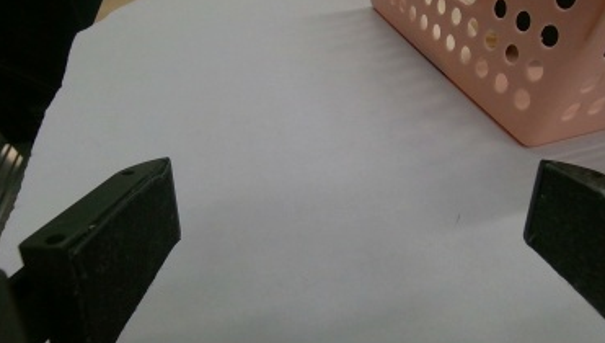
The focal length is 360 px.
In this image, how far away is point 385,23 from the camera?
12.10 inches

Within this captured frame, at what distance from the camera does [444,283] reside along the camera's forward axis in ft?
0.456

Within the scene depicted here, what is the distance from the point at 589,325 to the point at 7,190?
1531 mm

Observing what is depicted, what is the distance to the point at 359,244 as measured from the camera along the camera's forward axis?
0.154 metres

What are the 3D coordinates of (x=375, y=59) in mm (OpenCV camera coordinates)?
(56, -85, 264)

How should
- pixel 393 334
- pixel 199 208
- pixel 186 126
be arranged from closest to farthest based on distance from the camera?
pixel 393 334, pixel 199 208, pixel 186 126

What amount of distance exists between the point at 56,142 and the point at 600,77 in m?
0.293

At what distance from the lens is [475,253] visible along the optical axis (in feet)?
0.482

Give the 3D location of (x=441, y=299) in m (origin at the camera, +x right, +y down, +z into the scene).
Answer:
(0.053, 0.049, 0.135)

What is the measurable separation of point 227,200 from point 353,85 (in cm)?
12.1

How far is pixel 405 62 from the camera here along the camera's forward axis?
0.848ft

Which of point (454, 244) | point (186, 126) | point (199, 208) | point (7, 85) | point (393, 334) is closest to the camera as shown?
point (393, 334)

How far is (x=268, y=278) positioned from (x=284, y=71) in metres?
0.162

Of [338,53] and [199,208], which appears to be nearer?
[199,208]

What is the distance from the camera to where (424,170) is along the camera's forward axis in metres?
0.182

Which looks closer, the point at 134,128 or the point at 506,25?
the point at 506,25

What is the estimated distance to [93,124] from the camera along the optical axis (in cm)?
22.3

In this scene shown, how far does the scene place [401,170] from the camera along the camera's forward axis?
18.3cm

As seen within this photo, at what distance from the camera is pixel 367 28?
0.302m

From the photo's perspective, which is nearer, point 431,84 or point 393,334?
point 393,334

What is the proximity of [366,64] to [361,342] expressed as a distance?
196mm

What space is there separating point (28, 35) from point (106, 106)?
1173 millimetres

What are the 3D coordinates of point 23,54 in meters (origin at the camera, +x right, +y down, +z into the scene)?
(-0.870, -0.365, 1.122)
